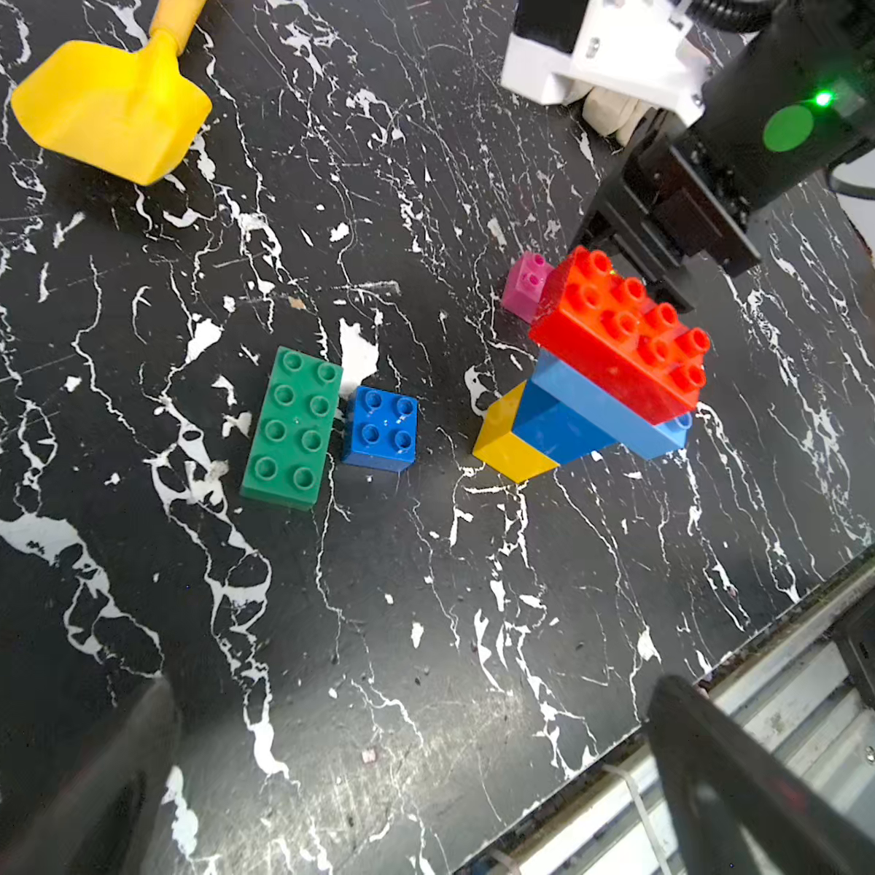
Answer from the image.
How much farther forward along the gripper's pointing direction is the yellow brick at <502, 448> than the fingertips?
About 156 mm
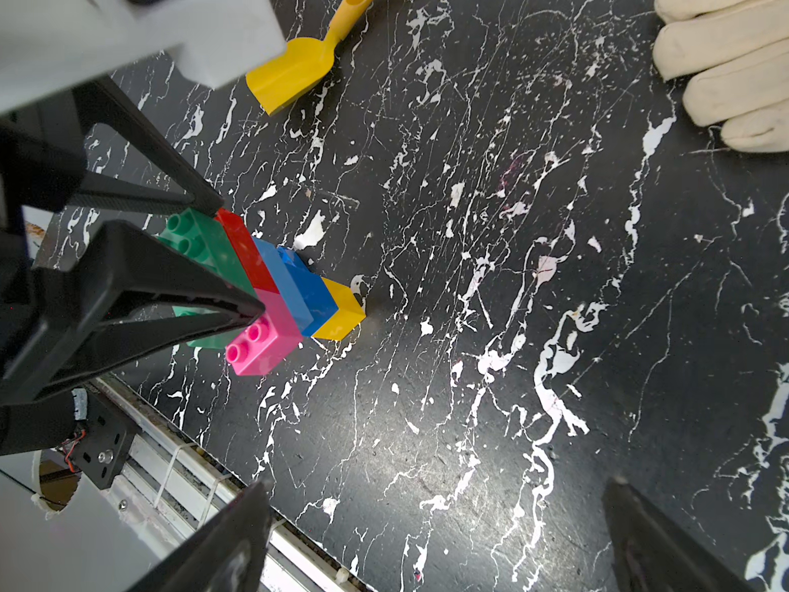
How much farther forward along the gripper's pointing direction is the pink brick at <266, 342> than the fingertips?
About 86 mm
